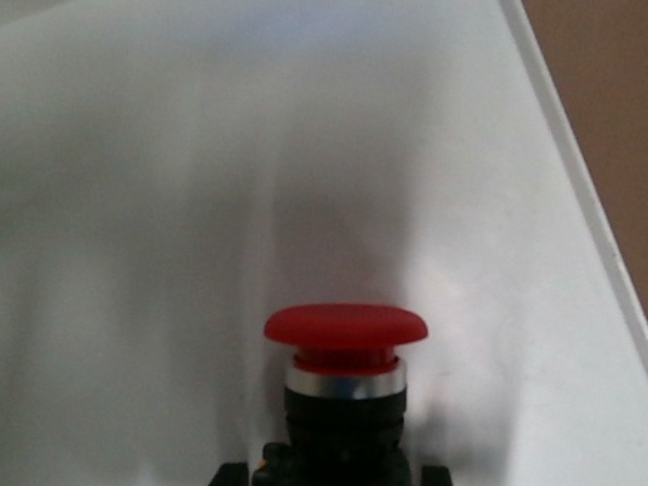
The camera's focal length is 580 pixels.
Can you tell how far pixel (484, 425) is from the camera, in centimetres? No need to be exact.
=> roughly 15 centimetres
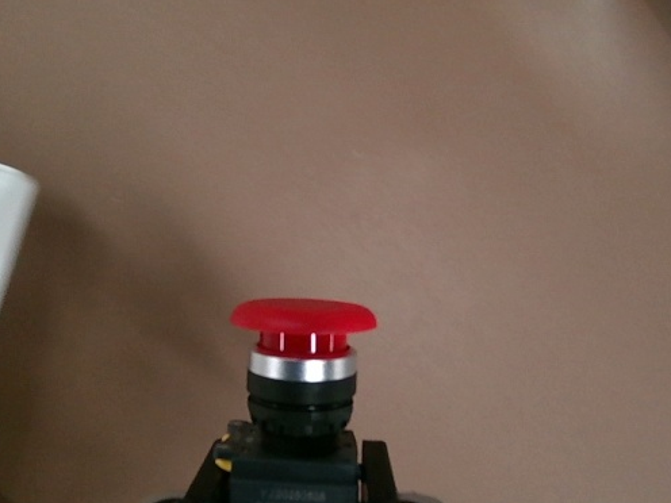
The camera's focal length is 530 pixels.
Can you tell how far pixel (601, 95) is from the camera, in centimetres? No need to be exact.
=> roughly 39 centimetres
